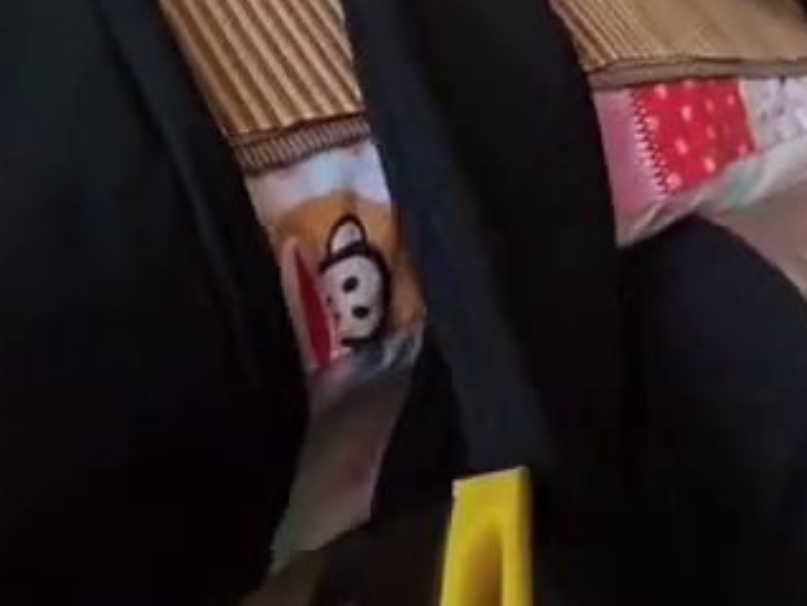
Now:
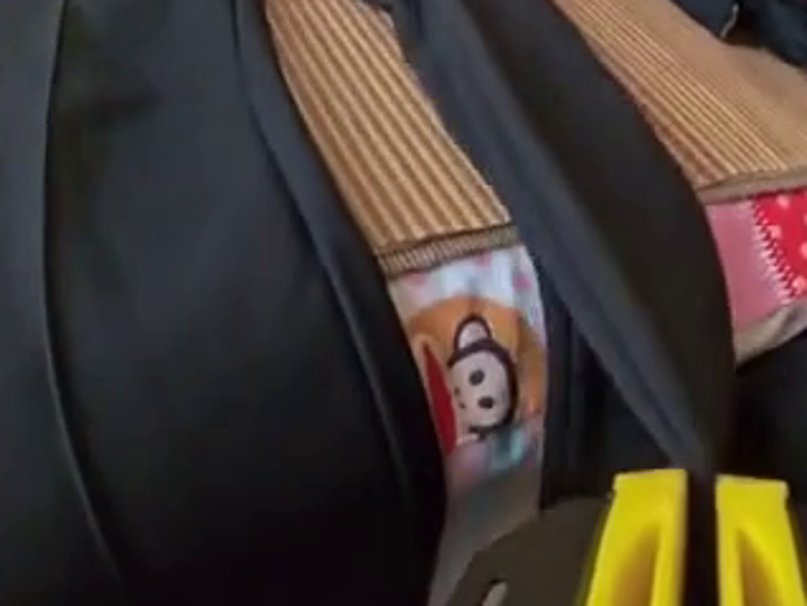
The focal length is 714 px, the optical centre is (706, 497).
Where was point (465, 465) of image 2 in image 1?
[334, 381]
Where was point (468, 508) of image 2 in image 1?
[330, 421]
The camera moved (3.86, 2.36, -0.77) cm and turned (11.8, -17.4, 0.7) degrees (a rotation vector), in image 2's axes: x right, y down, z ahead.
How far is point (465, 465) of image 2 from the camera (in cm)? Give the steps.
In image 1: (334, 381)
Lens distortion: too large to triangulate
Estimated depth ~ 26.2 cm
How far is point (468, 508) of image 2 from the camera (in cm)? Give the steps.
In image 1: (330, 421)
Lens distortion: too large to triangulate
Estimated depth ~ 27.2 cm
